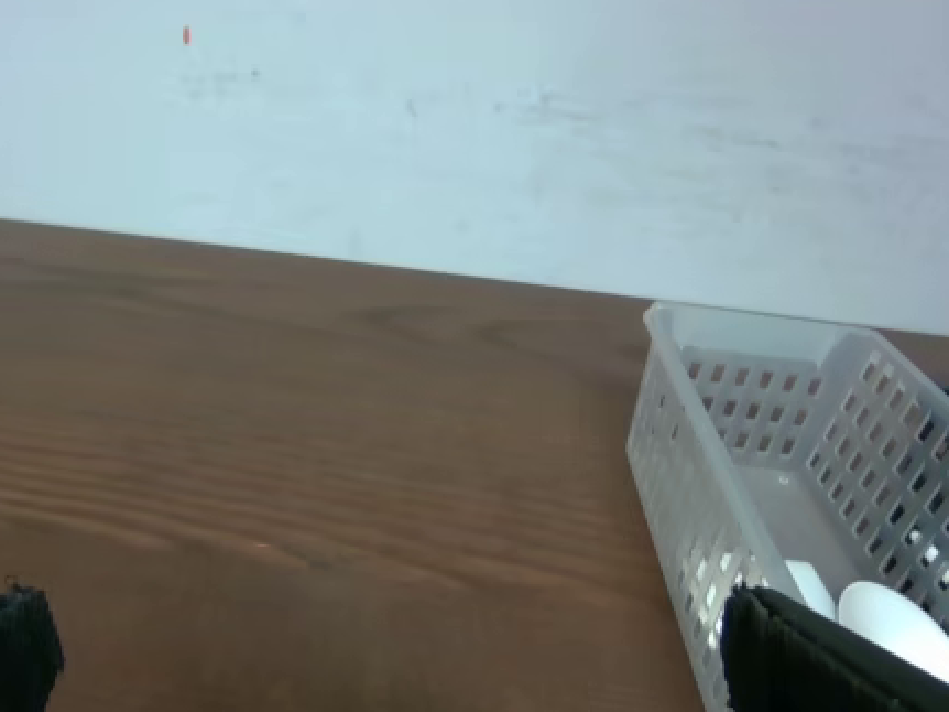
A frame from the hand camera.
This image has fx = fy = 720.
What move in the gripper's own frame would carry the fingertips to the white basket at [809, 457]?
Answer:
Right 24.4 centimetres; down 15.0 centimetres; forward 27.4 centimetres
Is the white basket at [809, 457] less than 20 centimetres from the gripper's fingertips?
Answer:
No
